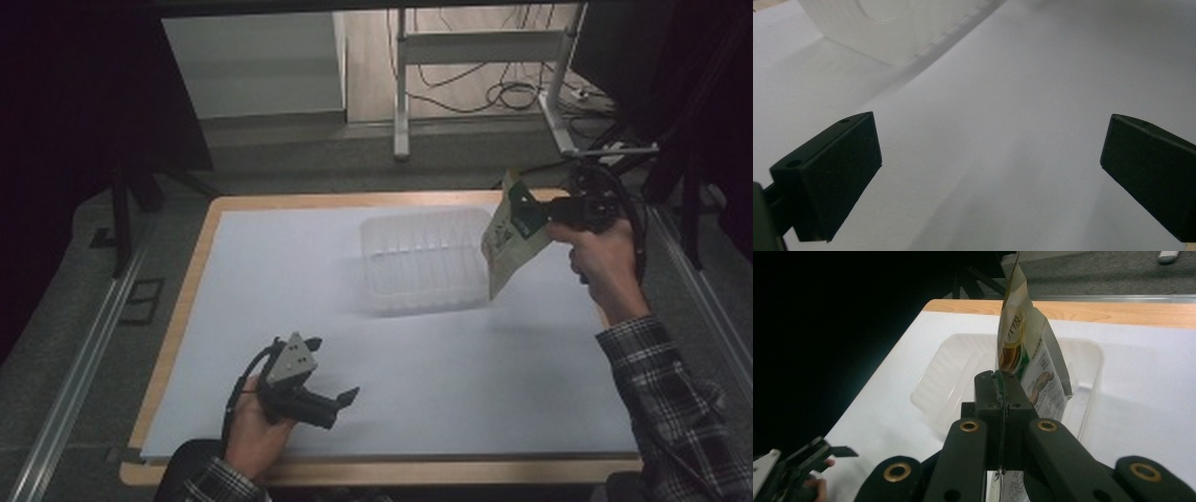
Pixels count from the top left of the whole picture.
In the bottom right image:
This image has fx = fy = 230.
1. Can you tell how far the point at 1163,292 is from the camera?
1034 mm.
2. what is distance of the tray at pixel 952,377 to the camera
378 mm.
3. please estimate depth for the point at 772,464
300 mm.
4. Quick one: the point at 1144,320 or the point at 1107,409, which is farther out from the camera?
The point at 1144,320.
5. What distance separates the tray at pixel 952,377 from the point at 772,464?
270 mm.
6. what depth is the point at 1124,401 at
273 mm.
7. Depth-wise, which is further back, the point at 870,437 or the point at 938,333?
The point at 938,333.
8. What's the length of the vector from the point at 1163,292 to the point at 1107,409?
1120 mm.
